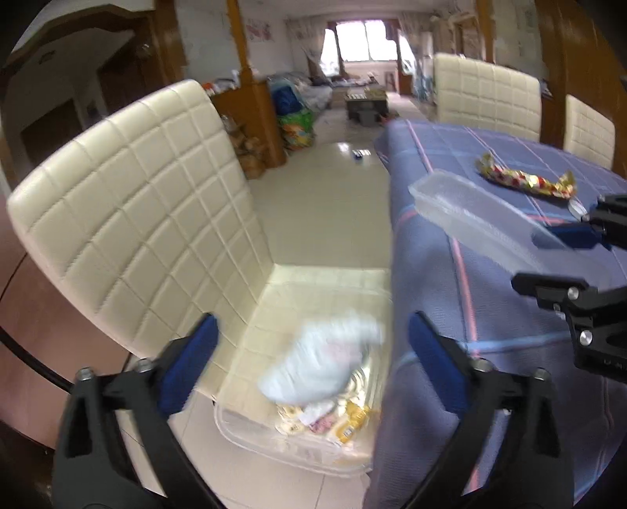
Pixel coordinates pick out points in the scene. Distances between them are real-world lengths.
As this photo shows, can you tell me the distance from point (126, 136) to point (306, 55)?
6016 mm

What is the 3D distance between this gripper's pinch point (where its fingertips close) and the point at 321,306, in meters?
0.421

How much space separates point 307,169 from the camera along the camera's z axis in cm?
209.1

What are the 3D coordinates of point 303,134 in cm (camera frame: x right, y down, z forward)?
(-9.8, -125.5, 238.9)

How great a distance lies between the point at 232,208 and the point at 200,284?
16.0 centimetres

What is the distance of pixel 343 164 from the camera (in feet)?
6.765

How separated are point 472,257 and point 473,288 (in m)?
0.037

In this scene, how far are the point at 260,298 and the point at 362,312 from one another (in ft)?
0.822

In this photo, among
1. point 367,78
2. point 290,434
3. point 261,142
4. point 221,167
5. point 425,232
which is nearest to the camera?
point 425,232

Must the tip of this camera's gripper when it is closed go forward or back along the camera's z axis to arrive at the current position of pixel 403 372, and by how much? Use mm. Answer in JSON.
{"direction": "forward", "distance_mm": 22}

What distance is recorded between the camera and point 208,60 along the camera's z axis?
1.631 meters

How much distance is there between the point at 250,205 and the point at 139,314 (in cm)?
32.0

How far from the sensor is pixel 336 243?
4.478 ft

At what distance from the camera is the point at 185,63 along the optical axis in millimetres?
1617

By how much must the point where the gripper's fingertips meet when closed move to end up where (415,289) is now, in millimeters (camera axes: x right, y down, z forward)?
(86, -3, 57)

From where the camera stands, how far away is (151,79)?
5.082ft

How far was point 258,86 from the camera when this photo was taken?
5.566 feet

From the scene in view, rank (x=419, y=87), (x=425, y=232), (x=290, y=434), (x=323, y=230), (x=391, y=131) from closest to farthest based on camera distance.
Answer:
(x=425, y=232) < (x=290, y=434) < (x=391, y=131) < (x=323, y=230) < (x=419, y=87)

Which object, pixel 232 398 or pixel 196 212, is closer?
pixel 196 212

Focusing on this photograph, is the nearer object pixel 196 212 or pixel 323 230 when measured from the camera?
pixel 196 212

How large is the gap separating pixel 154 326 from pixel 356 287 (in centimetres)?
43.5

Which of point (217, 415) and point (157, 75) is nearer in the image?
point (217, 415)

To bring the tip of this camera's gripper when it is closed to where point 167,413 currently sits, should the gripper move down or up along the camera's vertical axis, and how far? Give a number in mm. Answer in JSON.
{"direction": "down", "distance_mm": 19}

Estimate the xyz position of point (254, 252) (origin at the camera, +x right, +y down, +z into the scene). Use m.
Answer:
(-0.131, 0.002, 0.538)

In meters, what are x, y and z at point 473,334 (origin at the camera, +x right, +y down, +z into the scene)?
(0.115, 0.059, 0.138)

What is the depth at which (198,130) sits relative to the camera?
0.342m

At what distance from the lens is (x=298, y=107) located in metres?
2.318
